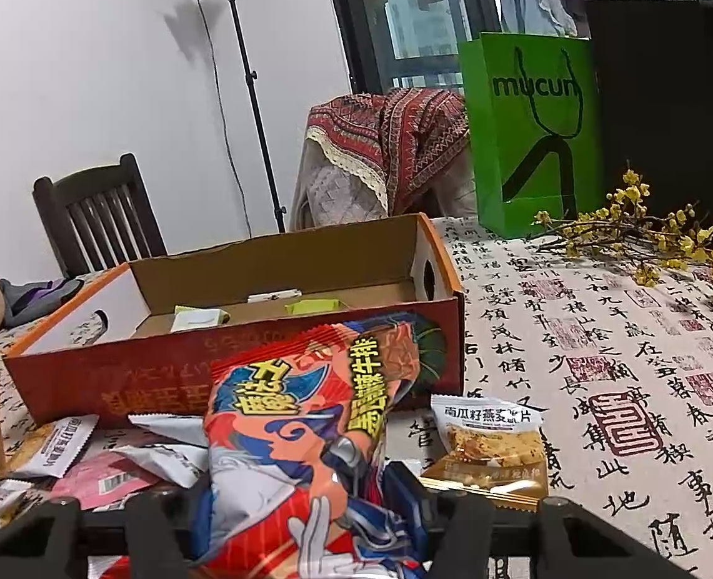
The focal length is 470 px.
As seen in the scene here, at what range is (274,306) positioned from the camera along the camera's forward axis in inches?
18.48

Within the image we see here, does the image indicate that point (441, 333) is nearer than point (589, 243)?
Yes

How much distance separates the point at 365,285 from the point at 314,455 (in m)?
0.365

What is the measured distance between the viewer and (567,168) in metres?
0.565

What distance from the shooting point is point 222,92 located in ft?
5.697

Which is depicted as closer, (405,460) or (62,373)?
(405,460)

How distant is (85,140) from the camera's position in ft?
3.509

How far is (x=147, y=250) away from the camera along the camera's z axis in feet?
4.115

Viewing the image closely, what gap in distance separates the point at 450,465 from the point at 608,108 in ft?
1.773

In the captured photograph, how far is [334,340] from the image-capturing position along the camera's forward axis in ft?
0.615

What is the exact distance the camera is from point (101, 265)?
1054 millimetres

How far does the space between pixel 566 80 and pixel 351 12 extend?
5.336ft

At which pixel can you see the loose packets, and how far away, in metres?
(101,480), 0.183 metres

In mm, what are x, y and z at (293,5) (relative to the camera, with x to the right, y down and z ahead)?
(-229, -1225, 1701)

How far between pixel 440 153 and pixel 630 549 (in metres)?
1.183

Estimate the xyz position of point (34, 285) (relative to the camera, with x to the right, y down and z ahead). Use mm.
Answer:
(-571, -29, 690)

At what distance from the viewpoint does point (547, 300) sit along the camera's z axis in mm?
398

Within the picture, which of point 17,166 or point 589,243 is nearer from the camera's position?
point 589,243
